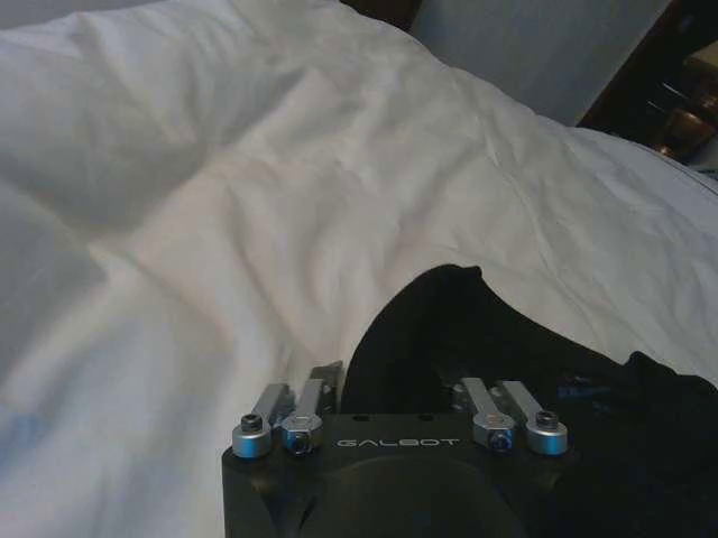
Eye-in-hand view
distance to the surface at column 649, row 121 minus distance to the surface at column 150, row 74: 105 inches.
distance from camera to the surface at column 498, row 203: 20 inches.
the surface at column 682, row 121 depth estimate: 84 inches.
